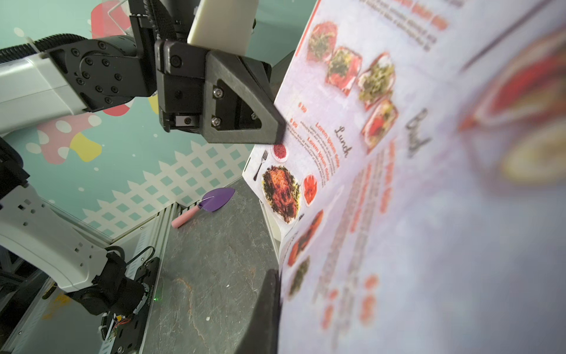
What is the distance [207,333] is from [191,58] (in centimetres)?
41.9

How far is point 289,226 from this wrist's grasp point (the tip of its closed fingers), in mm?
57

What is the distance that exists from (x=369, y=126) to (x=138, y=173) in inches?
29.25

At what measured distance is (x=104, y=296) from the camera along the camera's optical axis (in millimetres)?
406

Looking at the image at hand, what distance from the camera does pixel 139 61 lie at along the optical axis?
0.20m

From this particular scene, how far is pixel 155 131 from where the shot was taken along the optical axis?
0.59 meters

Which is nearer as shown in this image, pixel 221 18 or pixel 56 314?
pixel 221 18

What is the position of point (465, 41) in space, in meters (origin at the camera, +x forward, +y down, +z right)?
(0.057, -0.035, 0.054)

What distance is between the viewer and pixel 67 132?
537mm

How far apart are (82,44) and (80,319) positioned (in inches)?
27.51

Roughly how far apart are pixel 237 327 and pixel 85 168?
625 millimetres

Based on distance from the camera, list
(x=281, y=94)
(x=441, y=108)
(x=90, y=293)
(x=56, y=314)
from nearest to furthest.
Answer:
(x=441, y=108), (x=281, y=94), (x=90, y=293), (x=56, y=314)

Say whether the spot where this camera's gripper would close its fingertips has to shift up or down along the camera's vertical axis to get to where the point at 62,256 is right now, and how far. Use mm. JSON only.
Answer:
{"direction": "down", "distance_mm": 74}

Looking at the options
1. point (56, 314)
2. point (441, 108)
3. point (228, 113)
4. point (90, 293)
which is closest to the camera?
point (441, 108)

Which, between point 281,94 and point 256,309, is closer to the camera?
point 256,309

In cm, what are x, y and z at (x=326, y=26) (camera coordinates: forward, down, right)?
(10.2, -7.0, 2.5)

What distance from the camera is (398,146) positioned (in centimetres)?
7.0

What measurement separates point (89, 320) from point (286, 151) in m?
0.74

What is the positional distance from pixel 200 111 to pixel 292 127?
3.73 inches

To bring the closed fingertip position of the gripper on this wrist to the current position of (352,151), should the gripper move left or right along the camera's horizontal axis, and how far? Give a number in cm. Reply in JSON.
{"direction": "right", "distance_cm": 3.7}

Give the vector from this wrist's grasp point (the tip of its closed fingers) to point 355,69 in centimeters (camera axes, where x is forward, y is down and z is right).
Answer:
(0.1, -9.8, 3.7)

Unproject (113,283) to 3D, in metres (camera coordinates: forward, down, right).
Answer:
(0.411, 0.215, -0.344)

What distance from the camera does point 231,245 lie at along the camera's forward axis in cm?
48.2

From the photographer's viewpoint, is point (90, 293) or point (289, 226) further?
point (90, 293)

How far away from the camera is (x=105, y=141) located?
57.3cm

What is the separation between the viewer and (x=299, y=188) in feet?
0.45

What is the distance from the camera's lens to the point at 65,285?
341 millimetres
